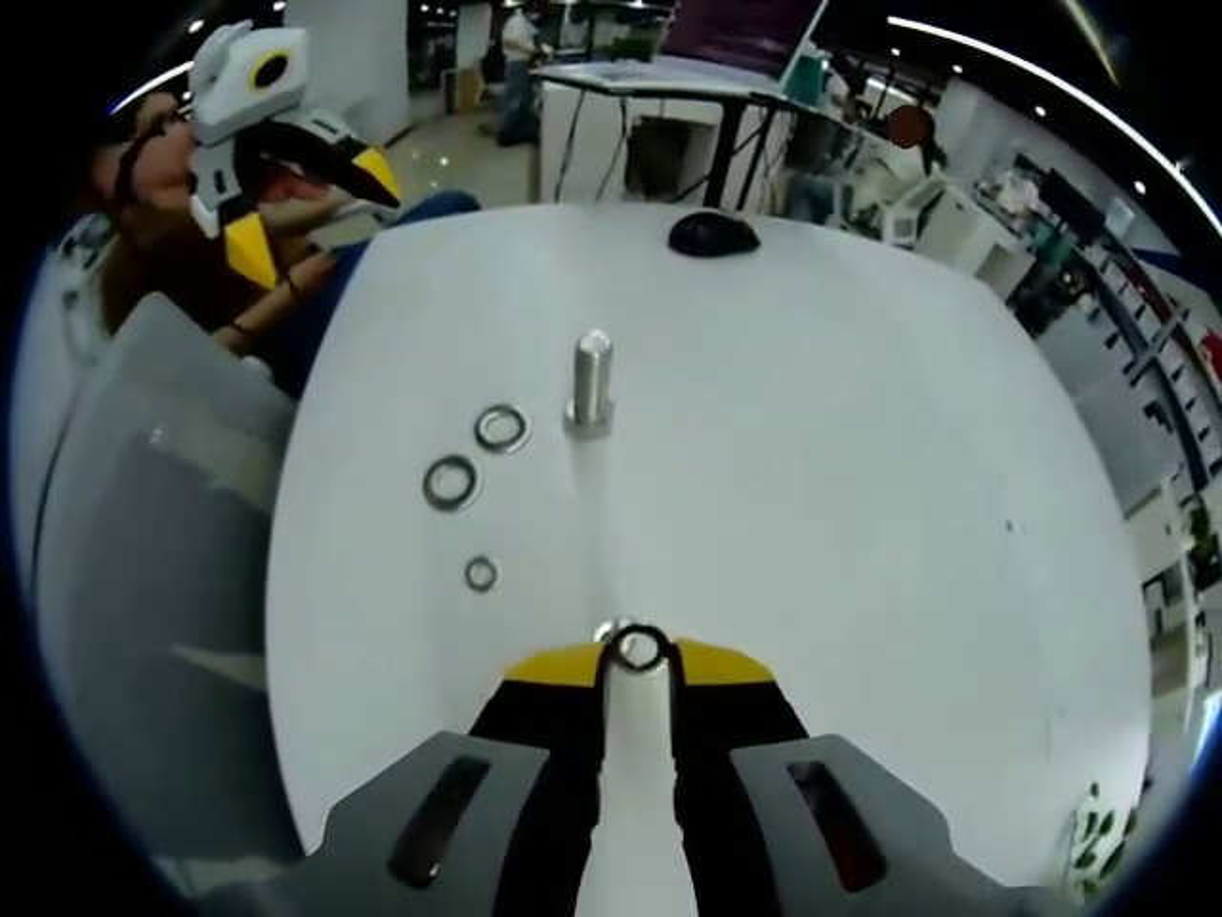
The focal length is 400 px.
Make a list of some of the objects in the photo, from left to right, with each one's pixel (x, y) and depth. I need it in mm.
1. silver metal bolt: [589, 413]; 235 mm
2. black computer mouse: [707, 234]; 358 mm

